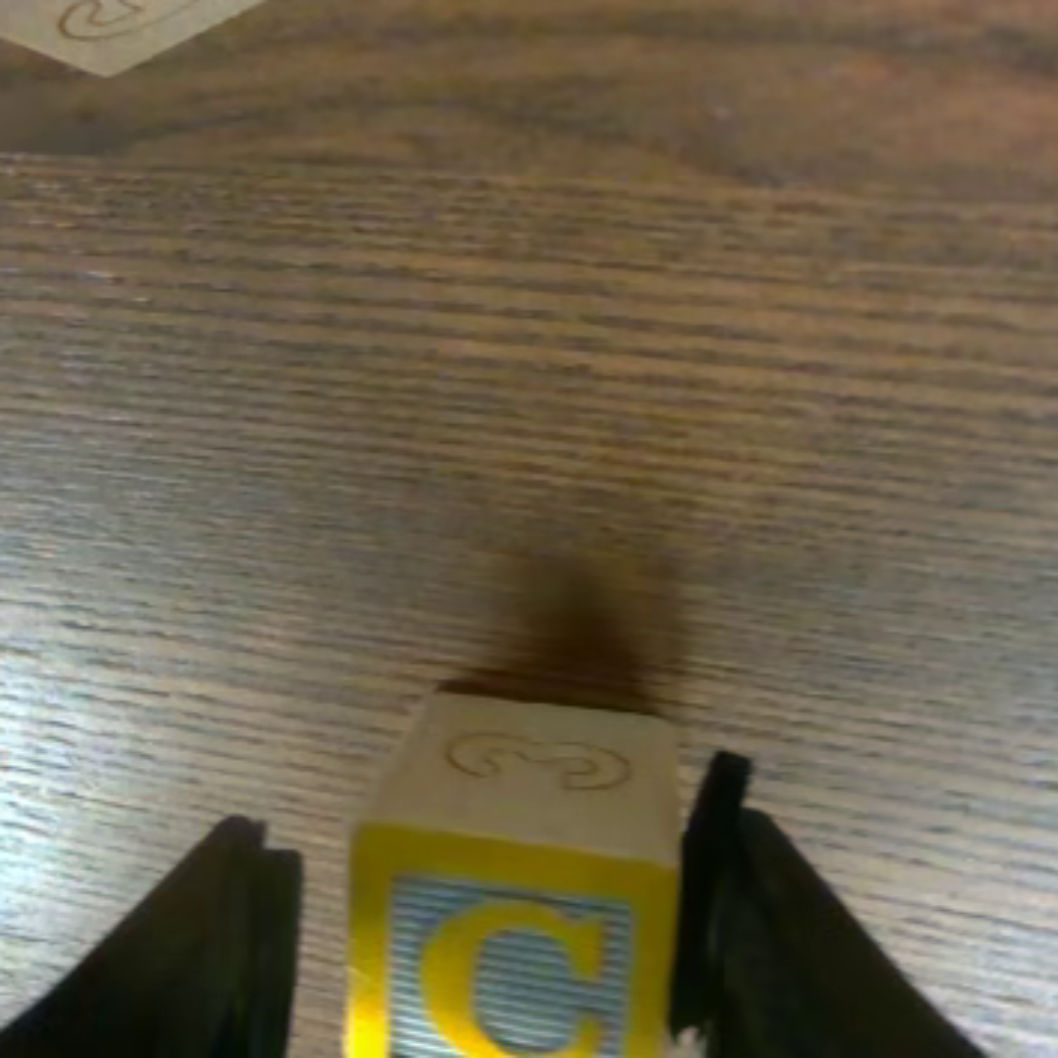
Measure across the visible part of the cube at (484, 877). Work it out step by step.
Actual size: about 2.6 cm
Edges: (353, 874), (678, 882)
Size in the image = sqrt((678 - 353)^2 + (882 - 874)^2) = 325 px
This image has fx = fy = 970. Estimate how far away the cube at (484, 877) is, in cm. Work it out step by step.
Depth = focal length * actual size / size in the image = 970 * 2.6 / 325 = 7.8 cm
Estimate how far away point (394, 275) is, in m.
0.106
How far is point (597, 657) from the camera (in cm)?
11.0
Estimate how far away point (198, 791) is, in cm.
12.6
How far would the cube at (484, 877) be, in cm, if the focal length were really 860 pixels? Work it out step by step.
Depth = focal length * actual size / size in the image = 860 * 2.6 / 325 = 6.9 cm
